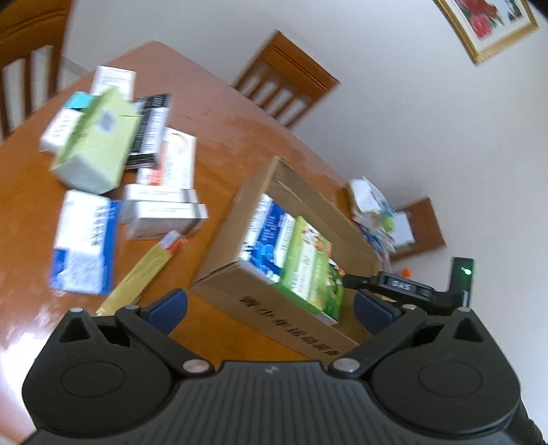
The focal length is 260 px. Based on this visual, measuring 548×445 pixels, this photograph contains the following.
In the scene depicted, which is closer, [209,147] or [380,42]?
[209,147]

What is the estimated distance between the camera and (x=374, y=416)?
0.130 ft

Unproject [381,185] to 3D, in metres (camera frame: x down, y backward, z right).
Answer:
(-0.291, -1.531, 0.714)

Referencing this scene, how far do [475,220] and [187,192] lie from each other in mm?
1549

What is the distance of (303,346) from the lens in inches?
14.02

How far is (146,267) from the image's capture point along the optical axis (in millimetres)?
248

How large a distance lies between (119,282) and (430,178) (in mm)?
1740

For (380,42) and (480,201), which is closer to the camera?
(380,42)

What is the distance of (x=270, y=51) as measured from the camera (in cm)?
91.5

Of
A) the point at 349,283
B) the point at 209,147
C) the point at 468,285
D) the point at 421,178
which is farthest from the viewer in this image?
the point at 421,178

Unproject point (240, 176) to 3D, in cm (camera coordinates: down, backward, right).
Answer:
(-10.4, -48.0, -5.8)

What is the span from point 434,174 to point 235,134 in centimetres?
143.0

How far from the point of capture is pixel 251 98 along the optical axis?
3.659ft

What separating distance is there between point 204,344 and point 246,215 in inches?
6.70

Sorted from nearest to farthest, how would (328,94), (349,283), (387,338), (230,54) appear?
(387,338), (349,283), (230,54), (328,94)

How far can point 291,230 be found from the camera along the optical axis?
44.1 cm

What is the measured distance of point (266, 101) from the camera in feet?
3.77

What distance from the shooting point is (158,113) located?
33.4 cm

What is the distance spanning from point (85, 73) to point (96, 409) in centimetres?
182.6

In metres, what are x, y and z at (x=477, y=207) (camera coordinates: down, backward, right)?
(-0.135, -1.147, 1.232)

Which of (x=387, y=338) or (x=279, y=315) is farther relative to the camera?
(x=279, y=315)

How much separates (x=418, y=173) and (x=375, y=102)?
0.57 meters

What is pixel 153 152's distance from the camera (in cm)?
29.9
